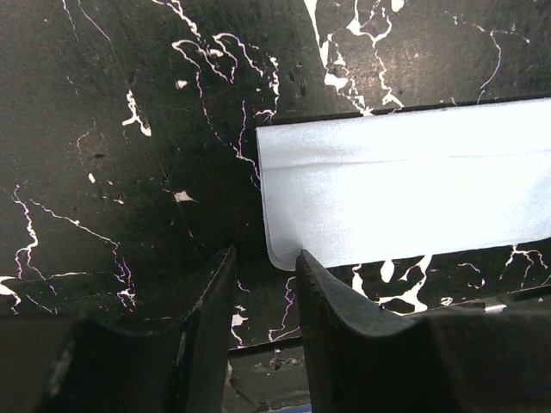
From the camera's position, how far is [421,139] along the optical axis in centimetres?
12.4

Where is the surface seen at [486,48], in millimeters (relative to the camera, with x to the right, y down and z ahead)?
(72, -53, 111)

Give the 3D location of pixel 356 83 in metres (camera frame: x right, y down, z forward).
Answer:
(0.030, -0.042, 0.114)

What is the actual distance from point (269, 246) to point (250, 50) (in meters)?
0.08

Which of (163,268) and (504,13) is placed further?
(163,268)

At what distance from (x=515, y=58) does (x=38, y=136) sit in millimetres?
166

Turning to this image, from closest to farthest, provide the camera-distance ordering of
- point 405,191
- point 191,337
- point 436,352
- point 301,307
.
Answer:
point 436,352 < point 191,337 < point 301,307 < point 405,191

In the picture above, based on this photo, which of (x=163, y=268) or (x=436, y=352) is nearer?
(x=436, y=352)

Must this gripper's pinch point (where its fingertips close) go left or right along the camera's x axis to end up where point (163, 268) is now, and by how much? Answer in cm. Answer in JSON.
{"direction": "left", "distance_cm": 4.6}

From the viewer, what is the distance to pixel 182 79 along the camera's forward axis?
11.0cm

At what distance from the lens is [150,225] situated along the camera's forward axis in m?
0.14

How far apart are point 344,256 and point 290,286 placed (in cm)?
3.0

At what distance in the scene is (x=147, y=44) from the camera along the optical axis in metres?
0.10

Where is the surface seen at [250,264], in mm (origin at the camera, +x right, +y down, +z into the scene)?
(-9, 25, 153)

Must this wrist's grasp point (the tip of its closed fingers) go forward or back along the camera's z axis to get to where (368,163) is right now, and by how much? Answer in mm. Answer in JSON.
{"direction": "back", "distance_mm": 21}

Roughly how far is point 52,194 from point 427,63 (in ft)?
0.47

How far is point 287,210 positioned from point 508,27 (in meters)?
0.10

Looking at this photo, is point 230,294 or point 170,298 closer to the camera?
point 170,298

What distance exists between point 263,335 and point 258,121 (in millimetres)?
115

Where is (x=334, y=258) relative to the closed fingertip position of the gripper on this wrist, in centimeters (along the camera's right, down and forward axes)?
(3.1, 0.4, 0.4)

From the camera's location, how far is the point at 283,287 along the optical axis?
16.2cm

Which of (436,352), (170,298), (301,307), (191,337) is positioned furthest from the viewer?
(301,307)

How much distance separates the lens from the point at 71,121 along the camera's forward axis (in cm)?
11.5

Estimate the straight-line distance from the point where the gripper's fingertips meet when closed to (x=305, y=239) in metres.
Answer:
0.02

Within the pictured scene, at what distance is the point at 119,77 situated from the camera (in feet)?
0.36

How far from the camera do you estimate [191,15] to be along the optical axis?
0.331ft

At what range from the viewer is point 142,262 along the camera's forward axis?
0.15m
